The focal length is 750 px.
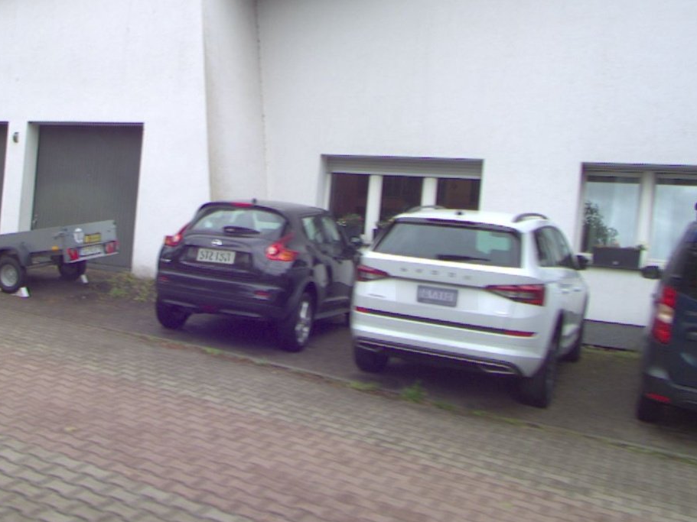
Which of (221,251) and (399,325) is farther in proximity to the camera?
(221,251)

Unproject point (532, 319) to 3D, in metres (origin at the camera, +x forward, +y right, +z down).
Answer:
(6.63, 1.46, 0.46)

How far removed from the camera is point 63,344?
692cm

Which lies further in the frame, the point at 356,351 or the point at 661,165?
the point at 661,165

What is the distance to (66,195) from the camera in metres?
11.9

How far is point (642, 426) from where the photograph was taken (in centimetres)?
709

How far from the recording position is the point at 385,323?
6.85 metres

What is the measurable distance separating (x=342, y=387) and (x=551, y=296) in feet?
6.35

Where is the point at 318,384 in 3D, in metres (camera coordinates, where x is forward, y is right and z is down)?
(7.05, -0.30, 1.09)

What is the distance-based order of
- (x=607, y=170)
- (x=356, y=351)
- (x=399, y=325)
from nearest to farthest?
(x=399, y=325)
(x=356, y=351)
(x=607, y=170)

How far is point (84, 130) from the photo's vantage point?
38.9ft

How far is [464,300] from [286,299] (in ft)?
6.37

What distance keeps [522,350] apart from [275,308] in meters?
2.44

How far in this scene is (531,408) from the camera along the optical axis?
7.18 metres

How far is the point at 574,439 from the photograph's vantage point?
642cm

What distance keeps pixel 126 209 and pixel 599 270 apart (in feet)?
22.7

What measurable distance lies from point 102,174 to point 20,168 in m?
1.54

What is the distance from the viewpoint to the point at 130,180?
1151cm

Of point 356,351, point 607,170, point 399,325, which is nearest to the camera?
point 399,325

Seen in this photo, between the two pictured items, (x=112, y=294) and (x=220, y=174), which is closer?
(x=112, y=294)

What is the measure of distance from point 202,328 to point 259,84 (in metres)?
5.20

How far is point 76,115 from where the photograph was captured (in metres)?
11.5

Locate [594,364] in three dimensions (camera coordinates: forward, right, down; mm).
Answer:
(9740, 2838, 1184)
